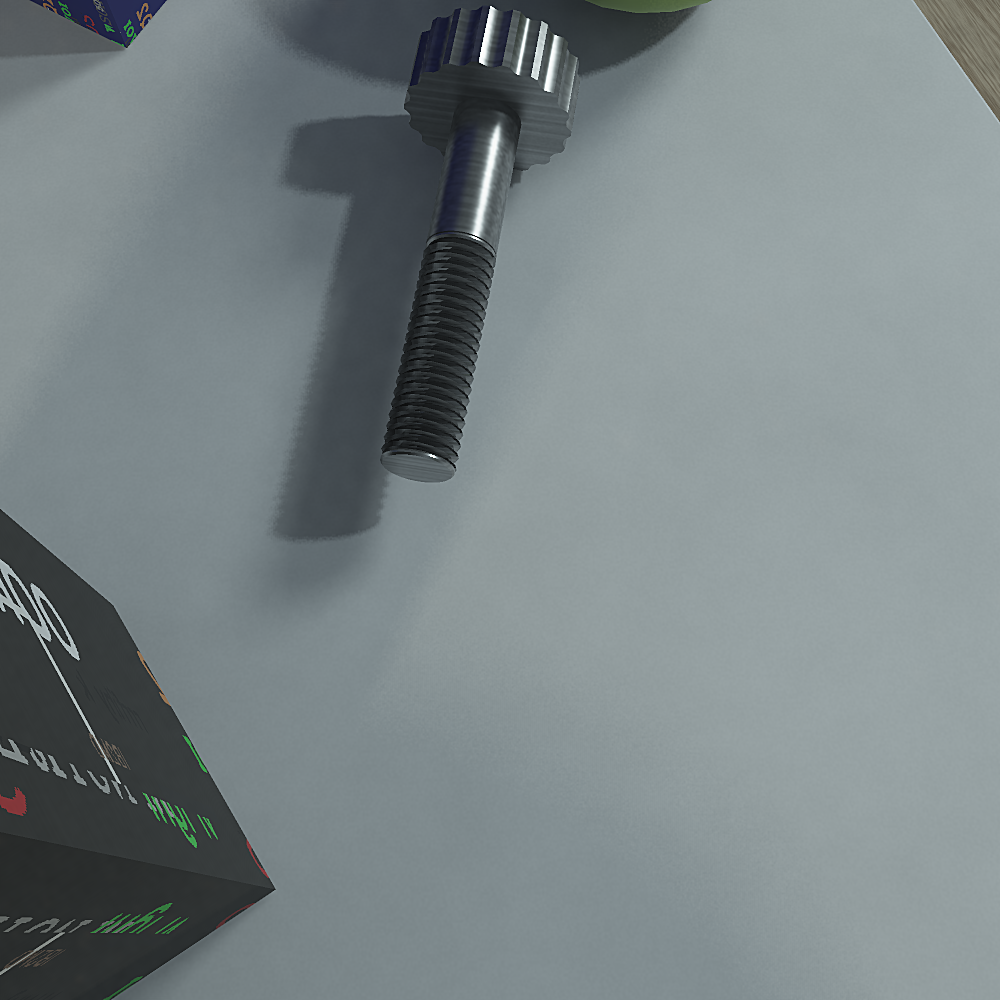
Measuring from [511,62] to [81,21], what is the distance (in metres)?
0.12

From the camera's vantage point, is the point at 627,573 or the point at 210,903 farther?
the point at 627,573

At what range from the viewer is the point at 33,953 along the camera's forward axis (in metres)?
0.15

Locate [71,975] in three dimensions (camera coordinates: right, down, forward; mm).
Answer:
(-65, 72, 183)

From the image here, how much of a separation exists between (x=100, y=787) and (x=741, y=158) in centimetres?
21.5

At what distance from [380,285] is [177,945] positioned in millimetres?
148

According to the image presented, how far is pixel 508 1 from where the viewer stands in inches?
12.16

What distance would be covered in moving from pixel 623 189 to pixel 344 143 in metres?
0.07

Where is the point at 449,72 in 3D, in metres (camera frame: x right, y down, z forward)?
(-0.011, -0.092, 0.260)

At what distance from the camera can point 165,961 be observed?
228 mm

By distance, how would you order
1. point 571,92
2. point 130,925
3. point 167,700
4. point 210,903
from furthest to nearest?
point 571,92, point 167,700, point 210,903, point 130,925

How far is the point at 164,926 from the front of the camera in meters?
0.20

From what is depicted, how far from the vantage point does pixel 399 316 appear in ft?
0.91

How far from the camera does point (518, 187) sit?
0.29 m

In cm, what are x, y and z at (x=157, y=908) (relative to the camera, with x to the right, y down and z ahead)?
(-5.1, 6.0, 17.9)

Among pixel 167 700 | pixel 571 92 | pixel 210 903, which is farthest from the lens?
pixel 571 92

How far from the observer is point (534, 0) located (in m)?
0.31

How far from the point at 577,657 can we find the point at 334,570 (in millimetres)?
55

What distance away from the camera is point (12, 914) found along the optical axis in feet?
0.43

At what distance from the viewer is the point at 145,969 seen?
22.2 cm

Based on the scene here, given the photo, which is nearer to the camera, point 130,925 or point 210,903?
point 130,925

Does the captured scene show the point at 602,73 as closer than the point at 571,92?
No
